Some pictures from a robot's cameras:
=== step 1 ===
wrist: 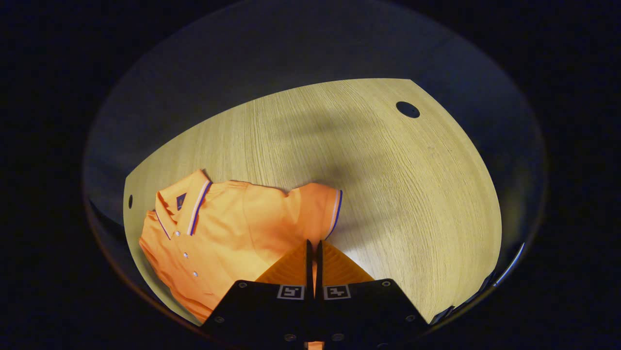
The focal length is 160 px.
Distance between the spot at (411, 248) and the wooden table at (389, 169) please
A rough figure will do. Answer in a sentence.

The estimated distance from the wooden table at (389, 169) to the spot at (411, 248) is 5 inches.

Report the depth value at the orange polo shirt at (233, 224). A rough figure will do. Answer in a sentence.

From where the picture was taken, the orange polo shirt at (233, 224) is about 8 inches away.

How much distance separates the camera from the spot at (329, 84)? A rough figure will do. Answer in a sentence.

The spot at (329, 84) appears at a camera distance of 11 inches.

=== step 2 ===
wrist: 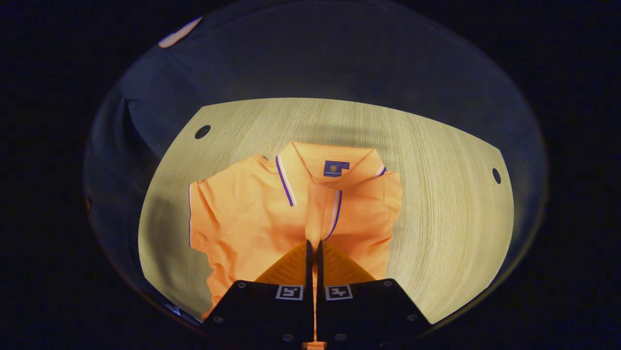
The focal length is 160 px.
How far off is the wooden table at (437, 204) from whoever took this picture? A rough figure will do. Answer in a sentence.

The wooden table at (437, 204) has a depth from the camera of 8 inches.

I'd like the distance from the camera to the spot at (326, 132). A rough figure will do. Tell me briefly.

The depth of the spot at (326, 132) is 11 inches.

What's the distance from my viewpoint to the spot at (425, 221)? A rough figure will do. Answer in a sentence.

Measured from the camera, the spot at (425, 221) is 8 inches away.

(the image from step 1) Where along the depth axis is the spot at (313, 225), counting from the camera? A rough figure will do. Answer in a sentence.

The range from the camera to the spot at (313, 225) is 7 inches.

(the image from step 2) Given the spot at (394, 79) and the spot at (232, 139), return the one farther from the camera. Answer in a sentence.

Of the two, the spot at (394, 79) and the spot at (232, 139), the farther is the spot at (232, 139).

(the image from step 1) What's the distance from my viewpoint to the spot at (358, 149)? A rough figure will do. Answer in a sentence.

Along the camera's viewing axis, the spot at (358, 149) is 9 inches out.

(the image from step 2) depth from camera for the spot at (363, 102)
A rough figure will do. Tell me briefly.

The depth of the spot at (363, 102) is 12 inches.

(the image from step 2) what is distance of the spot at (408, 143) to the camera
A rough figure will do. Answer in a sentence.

Along the camera's viewing axis, the spot at (408, 143) is 10 inches out.

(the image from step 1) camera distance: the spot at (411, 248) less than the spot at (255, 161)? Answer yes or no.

yes

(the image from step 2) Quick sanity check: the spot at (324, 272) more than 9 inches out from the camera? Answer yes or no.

no

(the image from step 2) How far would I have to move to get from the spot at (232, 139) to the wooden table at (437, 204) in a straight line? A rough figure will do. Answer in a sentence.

Measured point to point, the spot at (232, 139) and the wooden table at (437, 204) are 17 inches apart.

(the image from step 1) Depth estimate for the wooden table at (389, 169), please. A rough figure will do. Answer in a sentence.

Looking through the camera, the wooden table at (389, 169) is about 8 inches away.

